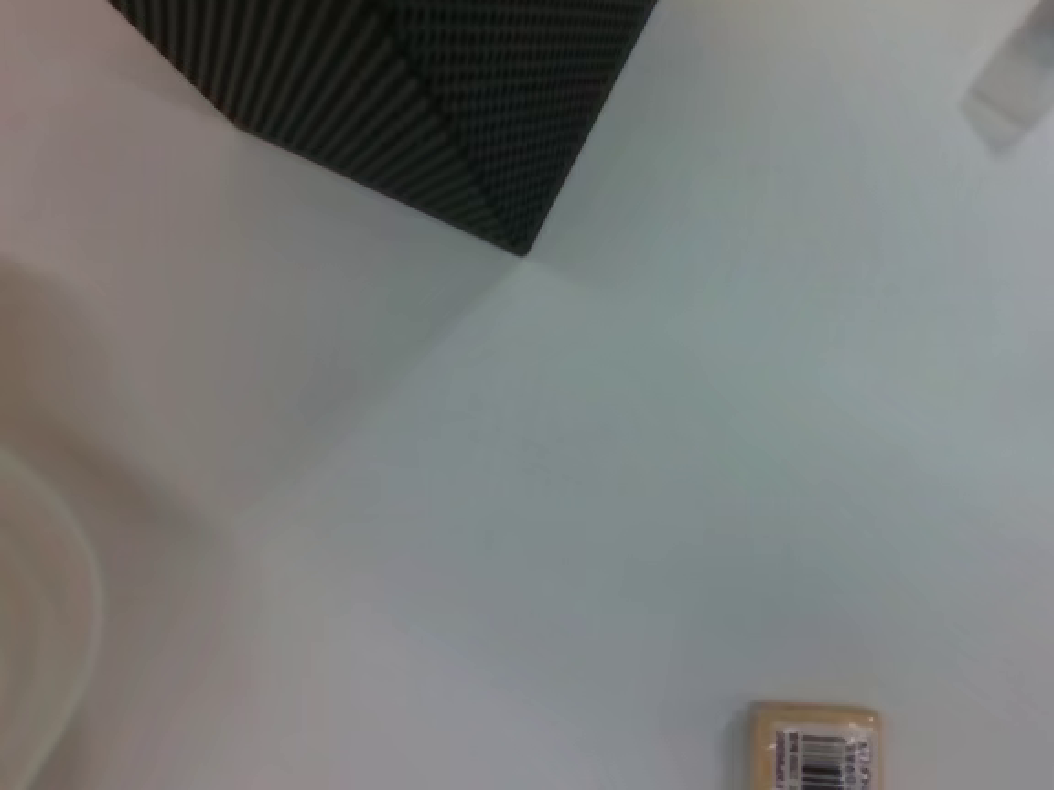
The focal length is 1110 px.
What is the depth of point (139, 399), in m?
0.227
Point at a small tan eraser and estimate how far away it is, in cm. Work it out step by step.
Pixel: (807, 745)
Edge pixels: (752, 746), (881, 746)
Size in the image = 881 − 752 = 129 px
Physical size ≈ 2.2 cm
Depth = focal length × physical size ÷ size in the image = 1110 × 2.2 ÷ 129 = 18.9 cm
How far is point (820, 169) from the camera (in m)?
0.220
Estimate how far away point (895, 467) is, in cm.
20.6
